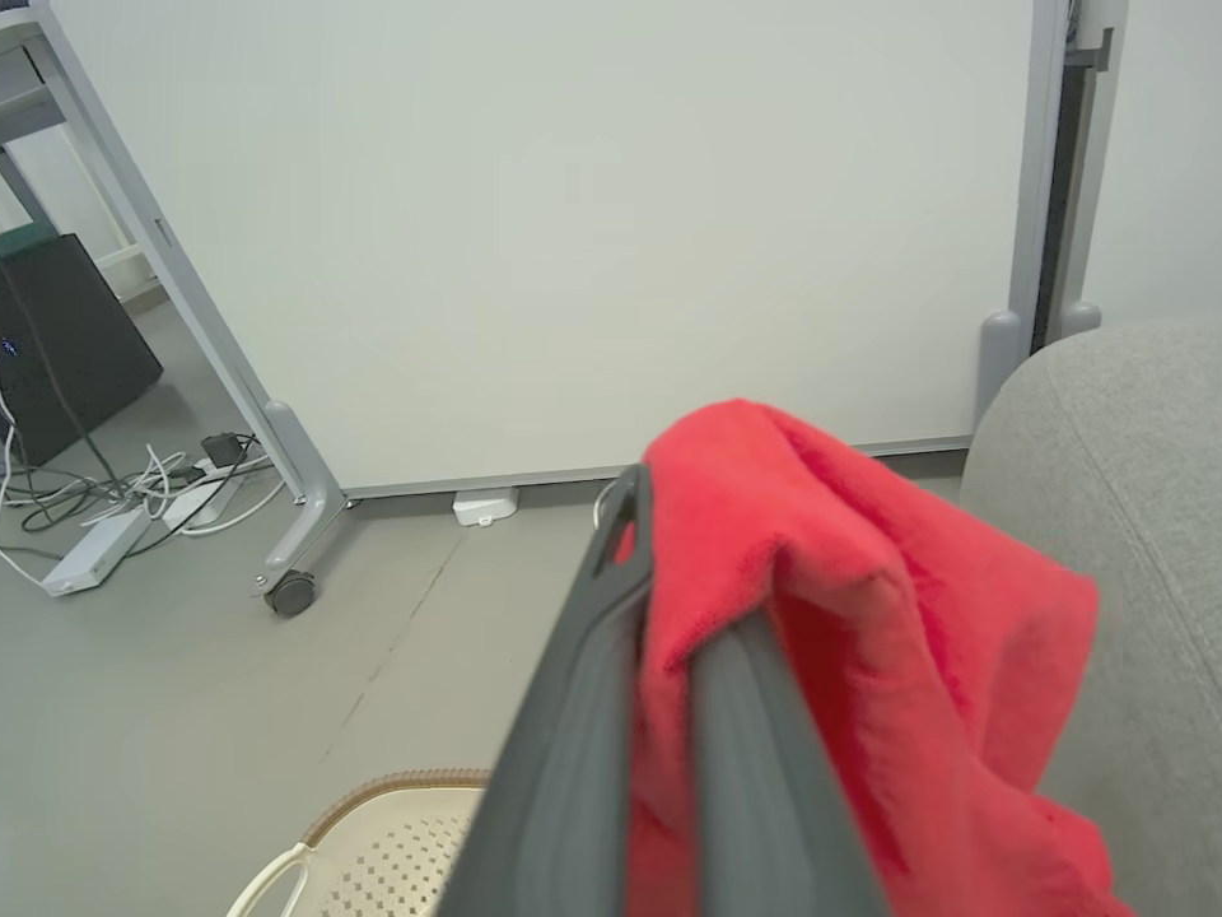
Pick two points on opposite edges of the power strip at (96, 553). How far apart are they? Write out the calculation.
Actual span ≈ 20.2 cm
Endpoints: (57, 596), (140, 507)
Apparent span = √((140 − 57)² + (596 − 507)²) = 122 px
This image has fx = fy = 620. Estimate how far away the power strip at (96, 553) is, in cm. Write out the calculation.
Distance from the camera = focal length × actual span / apparent span = 620 × 20.2 / 122 = 102.7 cm
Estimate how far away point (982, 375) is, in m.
0.73
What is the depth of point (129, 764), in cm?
70.9
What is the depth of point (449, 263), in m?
0.73
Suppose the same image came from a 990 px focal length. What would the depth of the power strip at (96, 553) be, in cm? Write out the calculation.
Distance from the camera = focal length × actual span / apparent span = 990 × 20.2 / 122 = 163.9 cm
